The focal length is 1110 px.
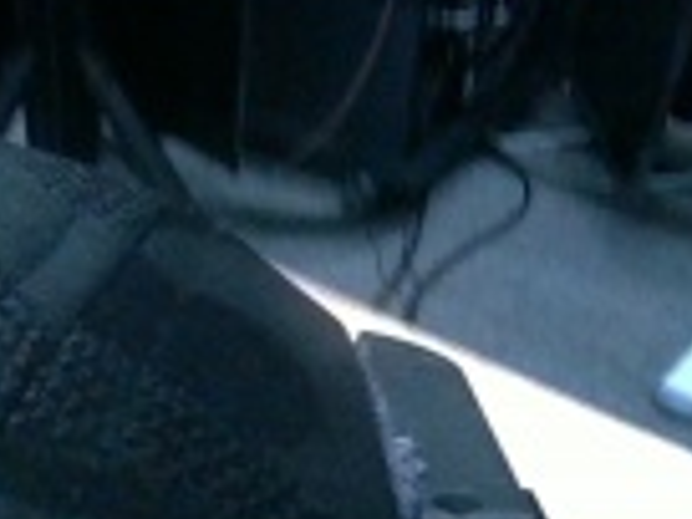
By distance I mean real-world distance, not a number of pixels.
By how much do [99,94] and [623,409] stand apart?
0.868m

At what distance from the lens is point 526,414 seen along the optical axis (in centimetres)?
51.6

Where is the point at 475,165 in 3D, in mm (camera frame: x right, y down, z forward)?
(229, -165, 2076)

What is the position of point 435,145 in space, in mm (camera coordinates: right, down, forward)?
(142, -186, 1901)

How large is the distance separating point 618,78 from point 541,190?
23.3cm

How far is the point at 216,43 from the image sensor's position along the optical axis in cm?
167.6

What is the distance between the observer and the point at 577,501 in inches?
18.44

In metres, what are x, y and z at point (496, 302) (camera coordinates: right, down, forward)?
(0.223, 0.070, 1.710)

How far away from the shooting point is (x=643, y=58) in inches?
70.03

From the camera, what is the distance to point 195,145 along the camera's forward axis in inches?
70.49

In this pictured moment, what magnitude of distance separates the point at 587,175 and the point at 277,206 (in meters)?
0.586

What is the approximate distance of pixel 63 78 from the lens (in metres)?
1.618

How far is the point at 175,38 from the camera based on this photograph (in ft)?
5.552

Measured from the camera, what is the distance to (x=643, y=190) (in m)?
2.040

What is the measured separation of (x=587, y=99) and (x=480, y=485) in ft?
6.628

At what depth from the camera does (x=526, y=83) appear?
7.067 ft
